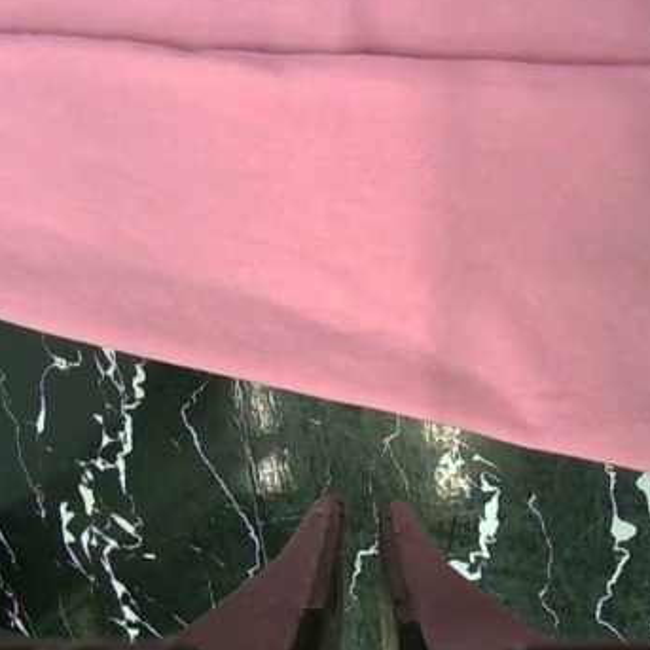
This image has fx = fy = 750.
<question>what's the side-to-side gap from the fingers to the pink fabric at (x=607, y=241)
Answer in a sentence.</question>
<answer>Centering the tool tip on the pink fabric at (x=607, y=241) calls for a sideways translation of 6.1 centimeters to the right.</answer>
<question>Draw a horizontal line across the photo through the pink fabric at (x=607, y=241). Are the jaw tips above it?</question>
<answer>No.</answer>
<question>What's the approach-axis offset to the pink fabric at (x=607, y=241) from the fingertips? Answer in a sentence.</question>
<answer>The approach-axis offset between the TCP and the pink fabric at (x=607, y=241) is 7.0 centimeters.</answer>
